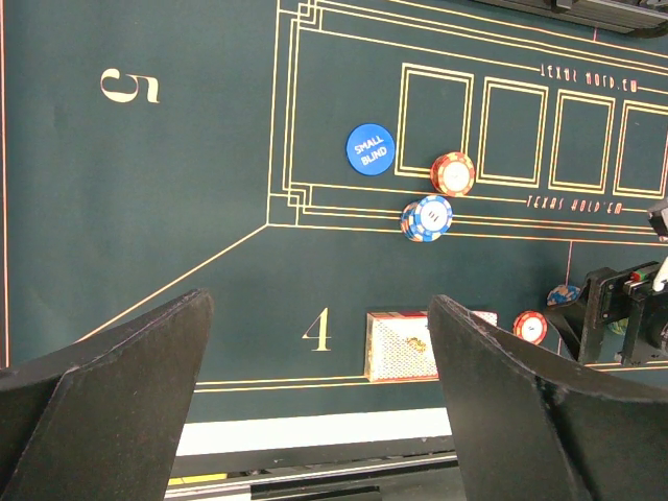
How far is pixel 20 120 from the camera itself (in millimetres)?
321

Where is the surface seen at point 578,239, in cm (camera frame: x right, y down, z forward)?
(28.4, -1.8, 46.9)

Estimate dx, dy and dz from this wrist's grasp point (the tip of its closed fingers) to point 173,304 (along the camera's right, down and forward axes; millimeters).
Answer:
(-44, -2, -23)

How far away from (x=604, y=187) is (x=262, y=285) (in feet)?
1.326

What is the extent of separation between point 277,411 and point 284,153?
0.811ft

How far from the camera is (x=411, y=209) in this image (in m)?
0.396

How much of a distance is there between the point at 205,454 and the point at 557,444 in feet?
1.300

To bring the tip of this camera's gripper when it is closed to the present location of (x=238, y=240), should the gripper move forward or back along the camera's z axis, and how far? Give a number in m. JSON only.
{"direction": "forward", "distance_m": 0.224}

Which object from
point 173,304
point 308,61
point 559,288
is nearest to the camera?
point 173,304

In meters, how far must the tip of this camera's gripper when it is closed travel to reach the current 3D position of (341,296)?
0.256

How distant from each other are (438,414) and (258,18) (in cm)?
43.4

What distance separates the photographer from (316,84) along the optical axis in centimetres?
37.5

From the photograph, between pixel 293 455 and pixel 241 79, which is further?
pixel 293 455

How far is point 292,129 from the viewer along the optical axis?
37.4cm

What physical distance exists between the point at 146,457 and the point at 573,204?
49.3cm

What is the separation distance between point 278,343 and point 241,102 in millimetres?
223

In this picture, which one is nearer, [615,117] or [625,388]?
[625,388]

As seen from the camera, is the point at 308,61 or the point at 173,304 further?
the point at 308,61

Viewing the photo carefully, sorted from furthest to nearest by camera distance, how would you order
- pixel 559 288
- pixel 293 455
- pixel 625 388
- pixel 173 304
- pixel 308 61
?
pixel 559 288 → pixel 293 455 → pixel 308 61 → pixel 173 304 → pixel 625 388

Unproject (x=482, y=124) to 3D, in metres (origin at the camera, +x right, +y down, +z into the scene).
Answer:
(0.156, -0.135, 0.421)

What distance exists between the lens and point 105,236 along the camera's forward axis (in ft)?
1.133

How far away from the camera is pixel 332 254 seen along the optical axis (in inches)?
15.63

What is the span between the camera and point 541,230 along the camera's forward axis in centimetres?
45.4

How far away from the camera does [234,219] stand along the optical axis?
14.57 inches

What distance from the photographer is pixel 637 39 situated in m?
0.457

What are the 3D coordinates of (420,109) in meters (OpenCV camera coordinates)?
(0.087, -0.144, 0.402)

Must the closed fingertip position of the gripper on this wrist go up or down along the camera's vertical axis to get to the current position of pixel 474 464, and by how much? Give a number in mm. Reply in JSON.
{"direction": "down", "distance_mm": 36}
